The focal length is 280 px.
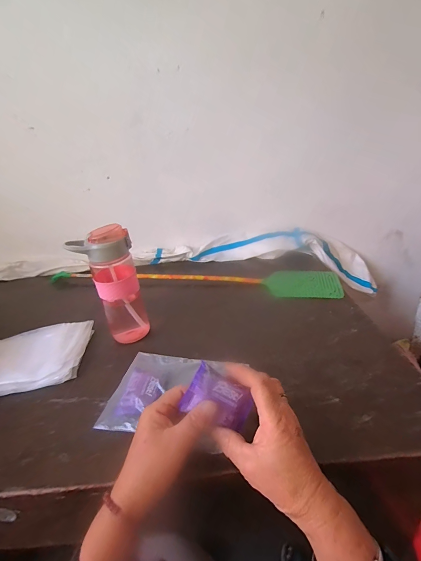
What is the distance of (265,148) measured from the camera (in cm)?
79.2

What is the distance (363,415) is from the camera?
0.37m

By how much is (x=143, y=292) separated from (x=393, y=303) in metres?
0.86

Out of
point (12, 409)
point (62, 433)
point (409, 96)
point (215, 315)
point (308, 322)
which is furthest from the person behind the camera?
point (409, 96)

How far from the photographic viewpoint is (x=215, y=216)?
2.828ft

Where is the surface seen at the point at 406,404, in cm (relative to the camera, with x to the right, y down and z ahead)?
(26.2, 16.6, 37.8)

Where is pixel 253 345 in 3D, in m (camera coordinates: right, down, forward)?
(0.082, 0.124, 0.533)

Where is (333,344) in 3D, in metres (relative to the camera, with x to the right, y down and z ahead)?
(0.213, 0.112, 0.491)

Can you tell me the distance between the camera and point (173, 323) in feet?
1.95

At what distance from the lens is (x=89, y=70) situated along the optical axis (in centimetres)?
72.5

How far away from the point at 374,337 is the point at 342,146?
0.59 m

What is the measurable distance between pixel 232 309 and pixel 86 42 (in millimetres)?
745

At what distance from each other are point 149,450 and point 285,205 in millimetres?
770

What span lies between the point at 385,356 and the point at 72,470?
48.0 cm

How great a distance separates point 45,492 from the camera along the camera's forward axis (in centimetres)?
32.8

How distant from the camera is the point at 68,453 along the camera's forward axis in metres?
0.36

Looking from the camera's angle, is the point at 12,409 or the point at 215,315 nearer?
the point at 12,409

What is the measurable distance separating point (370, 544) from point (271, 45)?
88.9 centimetres

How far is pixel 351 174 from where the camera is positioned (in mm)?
844

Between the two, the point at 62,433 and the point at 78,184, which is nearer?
the point at 62,433

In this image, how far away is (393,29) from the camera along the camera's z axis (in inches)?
26.25

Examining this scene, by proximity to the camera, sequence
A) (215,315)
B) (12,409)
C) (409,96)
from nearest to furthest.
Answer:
1. (12,409)
2. (215,315)
3. (409,96)

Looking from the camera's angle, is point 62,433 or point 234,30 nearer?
point 62,433
